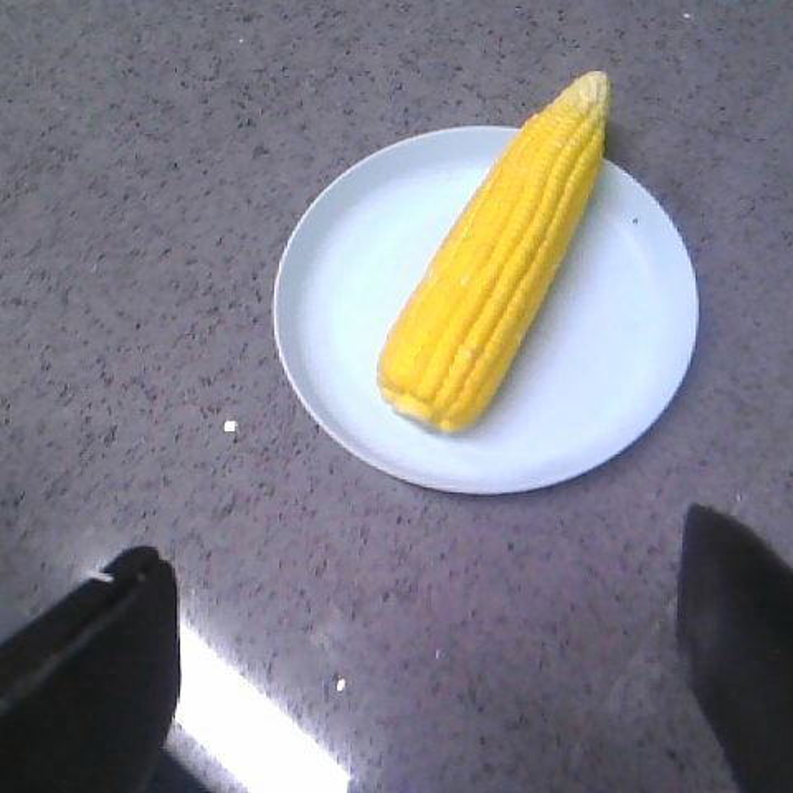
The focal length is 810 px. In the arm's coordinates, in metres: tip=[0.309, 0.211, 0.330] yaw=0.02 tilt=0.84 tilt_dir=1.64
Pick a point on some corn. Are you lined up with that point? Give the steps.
Corn: at (453, 339)
Going straight down, the gripper lands at: (468, 727)
Error right in the image ≈ 0.000 m
Error up in the image ≈ 0.134 m
Image right, in the arm's axes = (cos(yaw), sin(yaw)) = (cos(0.02), sin(0.02)) = (1.000, 0.020)
Image up, in the arm's axes = (-sin(yaw), cos(yaw)) = (-0.020, 1.000)
Move = error right · image right + error up · image up = 0.000 · (1.000, 0.020) + 0.134 · (-0.020, 1.000) = (-0.003, 0.134) m
Target = tip + move = (0.309, 0.211) + (-0.003, 0.134) = (0.306, 0.345) m
Length of the move = √((-0.003)² + 0.134²) = 0.134 m
Lined up (within 0.02 m)? 0.134 ≥ 0.02, so no
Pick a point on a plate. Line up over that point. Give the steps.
Plate: at (605, 356)
Going straight down, the gripper lands at: (468, 727)
Error right in the image ≈ 0.066 m
Error up in the image ≈ 0.149 m
Image right, in the arm's axes = (cos(yaw), sin(yaw)) = (cos(0.02), sin(0.02)) = (1.000, 0.020)
Image up, in the arm's axes = (-sin(yaw), cos(yaw)) = (-0.020, 1.000)
Move = error right · image right + error up · image up = 0.066 · (1.000, 0.020) + 0.149 · (-0.020, 1.000) = (0.063, 0.150) m
Target = tip + move = (0.309, 0.211) + (0.063, 0.150) = (0.372, 0.361) m
Length of the move = √(0.063² + 0.150²) = 0.163 m
Lined up before moving (within 0.02 m)? 0.163 ≥ 0.02, so no
